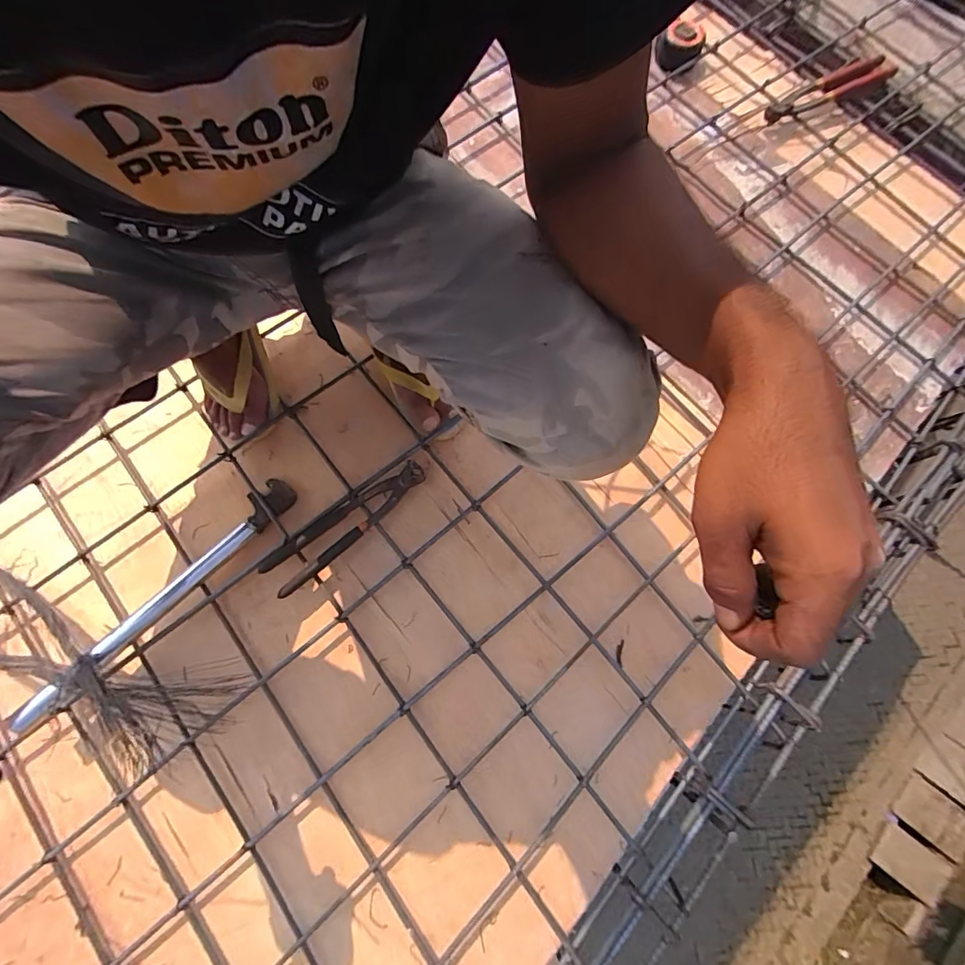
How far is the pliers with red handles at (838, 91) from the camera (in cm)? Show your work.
Edge pixels: (768, 124), (893, 62)
Actual span ≈ 22.6 cm
Span in the image = sqrt((893 - 768)^2 + (124 - 62)^2) = 140 px
Focal length ≈ 470 px
Distance from the camera = focal length * actual span / span in the image = 470 * 22.6 / 140 = 75.9 cm
